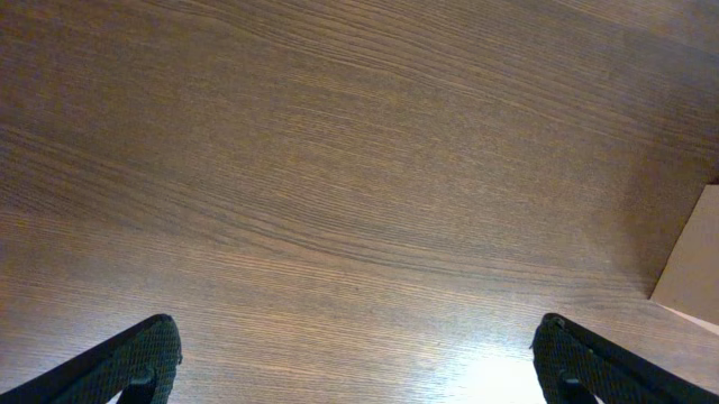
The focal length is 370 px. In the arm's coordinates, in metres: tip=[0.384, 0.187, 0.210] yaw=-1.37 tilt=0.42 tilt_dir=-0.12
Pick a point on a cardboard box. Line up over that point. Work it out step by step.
Cardboard box: at (688, 286)
Where the gripper would land: (323, 227)
Gap right in the picture ~ 0.357 m
Gap up in the picture ~ -0.059 m
Picture right, in the arm's axes = (cos(yaw), sin(yaw)) = (cos(-1.37), sin(-1.37)) = (0.199, -0.980)
Picture up, in the arm's axes = (-sin(yaw), cos(yaw)) = (0.980, 0.199)
Move = gap right * picture right + gap up * picture up = 0.357 * (0.199, -0.980) + (-0.059) * (0.980, 0.199) = (0.013, -0.362) m
New position = tip + move = (0.384, 0.187) + (0.013, -0.362) = (0.397, -0.175) m
Length of the move = sqrt(0.013**2 + (-0.362)**2) = 0.362 m
Lined up to begin with (within 0.02 m)? 0.362 >= 0.02, so no
